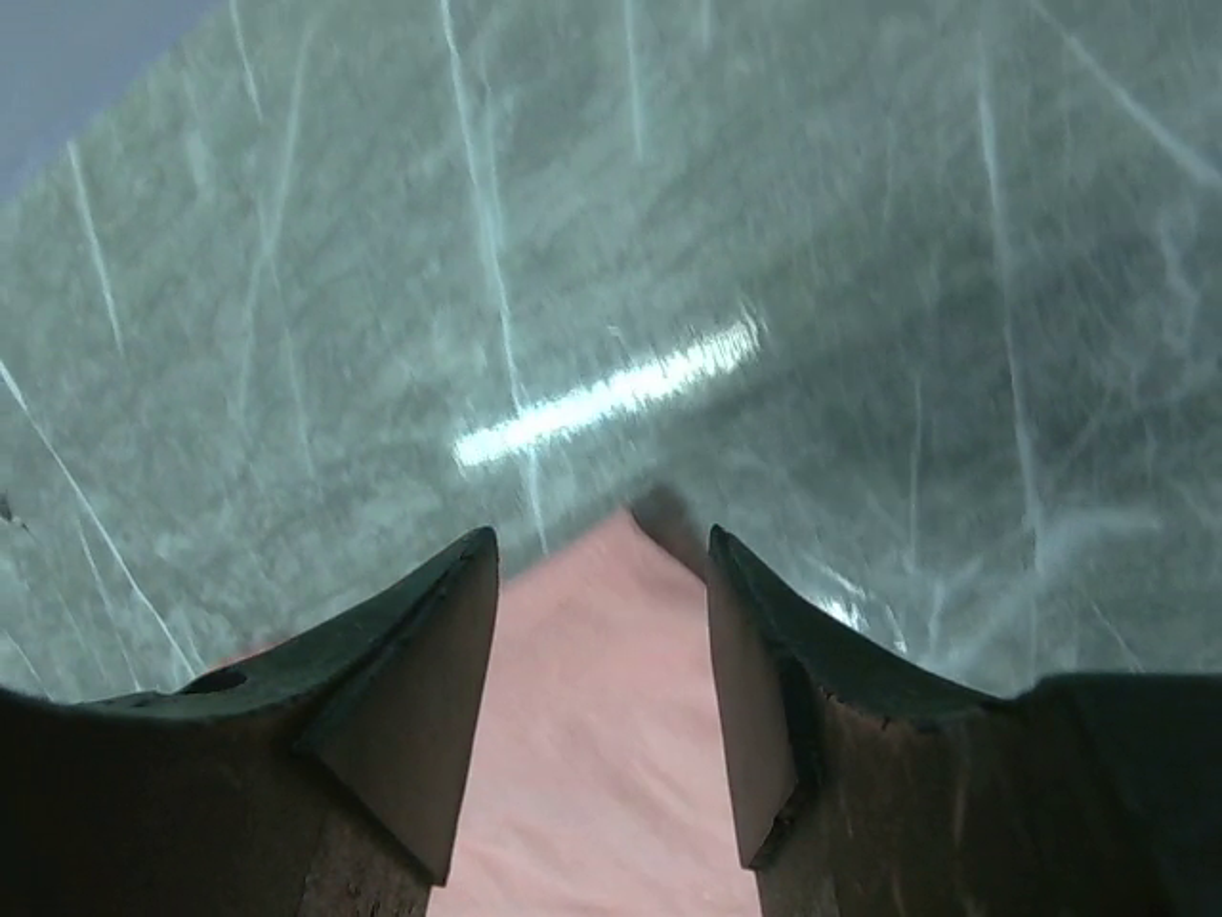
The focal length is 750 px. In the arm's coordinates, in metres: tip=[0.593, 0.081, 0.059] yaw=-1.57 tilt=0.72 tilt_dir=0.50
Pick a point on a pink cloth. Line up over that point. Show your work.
Pink cloth: pixel (596, 810)
Spot straight below the gripper: (669, 492)
Offset right in the picture ≈ -0.021 m
Offset up in the picture ≈ -0.101 m
Picture right, in the arm's axes = (cos(yaw), sin(yaw)) = (cos(-1.57), sin(-1.57)) = (0.001, -1.000)
Picture up, in the arm's axes = (-sin(yaw), cos(yaw)) = (1.000, 0.001)
Move = offset right × picture right + offset up × picture up = -0.021 × (0.001, -1.000) + (-0.101) × (1.000, 0.001) = (-0.101, 0.021) m
Target = tip + move = (0.593, 0.081) + (-0.101, 0.021) = (0.492, 0.102) m
Distance to move = √((-0.101)² + 0.021²) = 0.103 m
Already lined up (within 0.02 m)? 0.103 ≥ 0.02, so no
